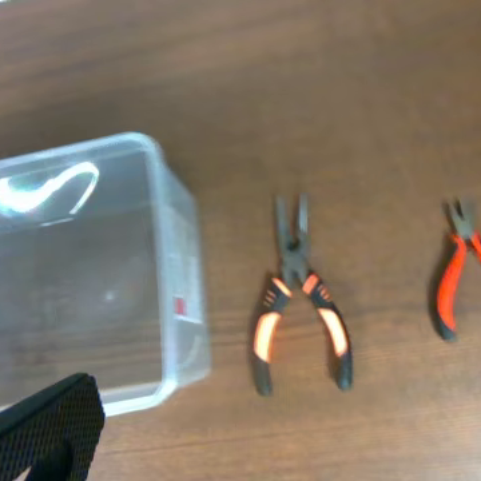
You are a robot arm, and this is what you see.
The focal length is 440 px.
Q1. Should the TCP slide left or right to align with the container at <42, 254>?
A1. Left.

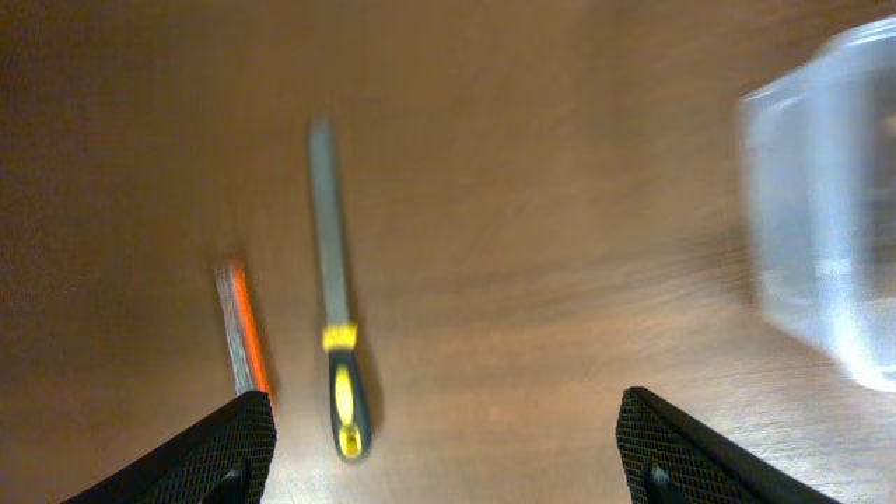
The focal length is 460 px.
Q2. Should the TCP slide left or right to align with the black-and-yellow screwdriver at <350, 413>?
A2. Left.

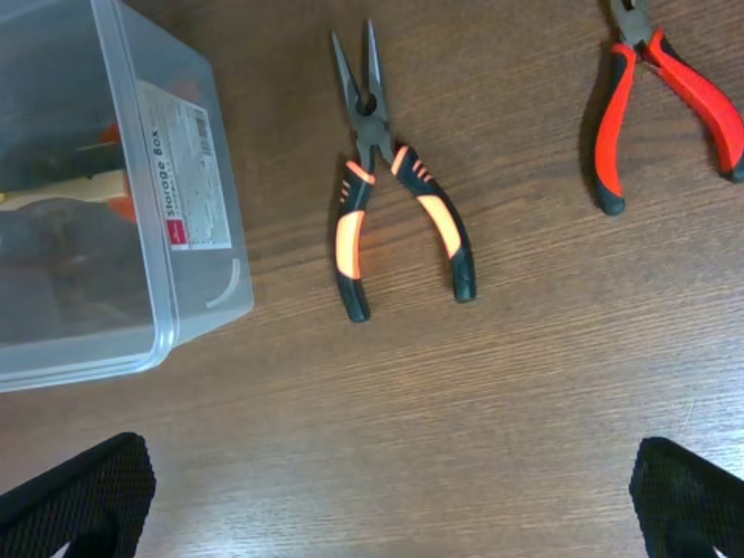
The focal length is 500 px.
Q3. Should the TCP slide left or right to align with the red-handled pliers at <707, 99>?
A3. Right.

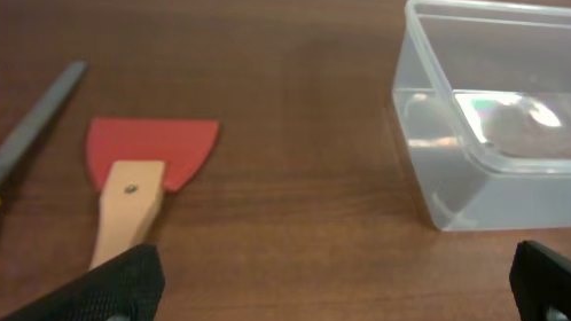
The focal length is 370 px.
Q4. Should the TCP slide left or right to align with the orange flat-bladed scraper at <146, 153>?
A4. Left.

